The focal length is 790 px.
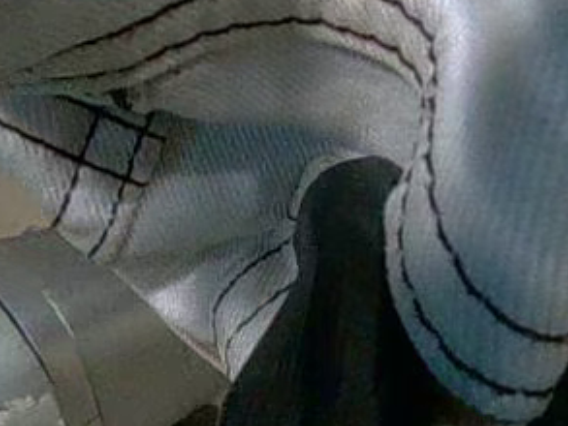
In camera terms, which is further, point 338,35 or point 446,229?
point 338,35

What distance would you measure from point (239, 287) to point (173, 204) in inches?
0.59

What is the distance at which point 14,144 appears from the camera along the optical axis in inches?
4.04

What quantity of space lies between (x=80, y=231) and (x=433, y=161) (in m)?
0.07

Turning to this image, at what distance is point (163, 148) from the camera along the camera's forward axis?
0.10 m

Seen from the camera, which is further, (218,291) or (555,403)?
(218,291)

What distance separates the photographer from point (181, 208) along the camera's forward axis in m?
0.11

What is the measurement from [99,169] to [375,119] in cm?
3.8

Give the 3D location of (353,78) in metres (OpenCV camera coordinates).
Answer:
(0.008, -0.015, 0.085)

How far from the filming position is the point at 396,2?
0.215 ft

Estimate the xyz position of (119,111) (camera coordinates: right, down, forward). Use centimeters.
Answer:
(-2.0, -1.3, 10.1)

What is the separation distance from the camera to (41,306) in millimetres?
240

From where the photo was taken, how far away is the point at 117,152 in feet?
0.34

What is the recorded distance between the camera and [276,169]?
0.343 ft

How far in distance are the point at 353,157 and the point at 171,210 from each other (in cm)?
3.1

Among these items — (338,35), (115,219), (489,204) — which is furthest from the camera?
(115,219)

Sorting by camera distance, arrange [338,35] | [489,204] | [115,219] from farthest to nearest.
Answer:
[115,219] → [338,35] → [489,204]

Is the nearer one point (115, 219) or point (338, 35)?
point (338, 35)

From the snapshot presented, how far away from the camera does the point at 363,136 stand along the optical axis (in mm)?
93

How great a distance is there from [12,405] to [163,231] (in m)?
0.14

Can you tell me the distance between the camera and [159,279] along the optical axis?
11.7 cm

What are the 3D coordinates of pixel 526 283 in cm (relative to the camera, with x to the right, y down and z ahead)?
(1.8, 0.5, 5.5)
